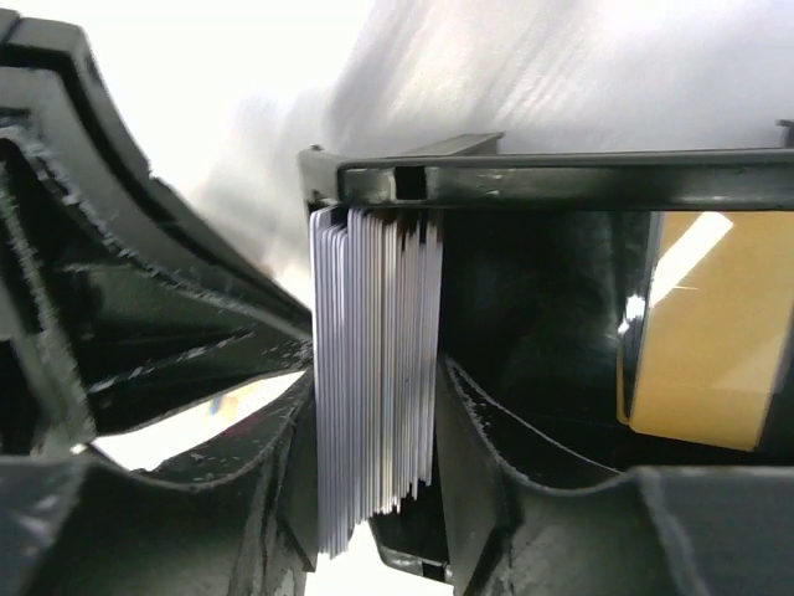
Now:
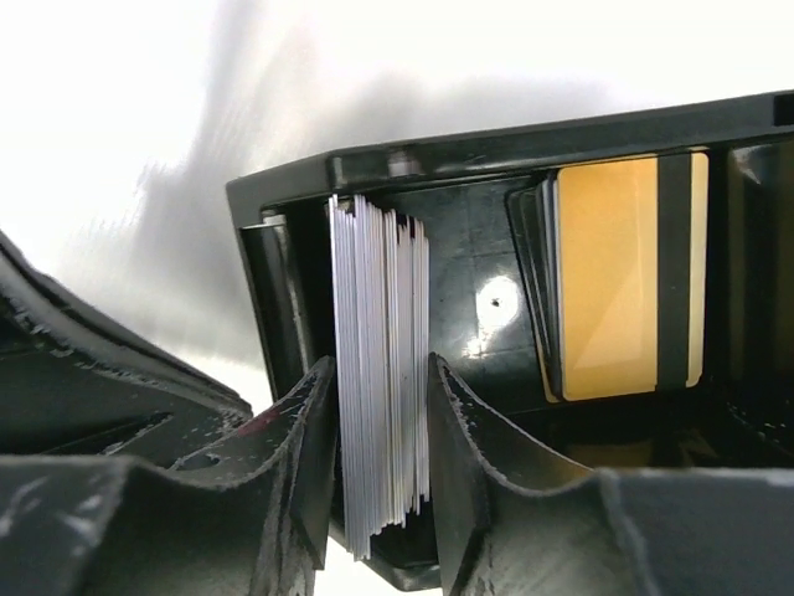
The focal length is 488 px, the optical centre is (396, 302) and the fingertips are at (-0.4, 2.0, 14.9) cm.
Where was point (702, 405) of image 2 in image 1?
out of view
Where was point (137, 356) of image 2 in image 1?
[226, 277]
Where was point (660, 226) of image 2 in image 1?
out of view
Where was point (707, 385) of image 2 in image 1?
out of view
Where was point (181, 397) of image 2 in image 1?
[261, 322]
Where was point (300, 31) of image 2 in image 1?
out of view
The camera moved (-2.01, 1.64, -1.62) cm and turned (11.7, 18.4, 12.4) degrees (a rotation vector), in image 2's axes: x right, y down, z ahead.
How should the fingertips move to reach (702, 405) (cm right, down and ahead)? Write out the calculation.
In image 1: out of view, so can't triangulate
Depth ≈ 17.3 cm
Right of the camera ≈ 11.0 cm
Down from the camera ≈ 3.7 cm
Offset = (right, down, depth) − fingertips = (11.0, 3.7, 17.3) − (-0.4, 2.0, 14.9) = (11.4, 1.7, 2.4) cm
If I closed now, would that point be between the fingertips? no
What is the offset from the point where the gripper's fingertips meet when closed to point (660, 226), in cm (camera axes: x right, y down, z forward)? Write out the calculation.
In image 1: out of view, so can't triangulate
Depth ≈ 15.6 cm
Right of the camera = (x − centre x) × depth / focal length = (660 − 396) × 15.6 / 488 = 8.4 cm
Down from the camera = (y − centre y) × depth / focal length = (226 − 302) × 15.6 / 488 = -2.4 cm
Offset = (right, down, depth) − fingertips = (8.4, -2.4, 15.6) − (-0.4, 2.0, 14.9) = (8.8, -4.4, 0.7) cm
If I closed now, would that point be between the fingertips? no
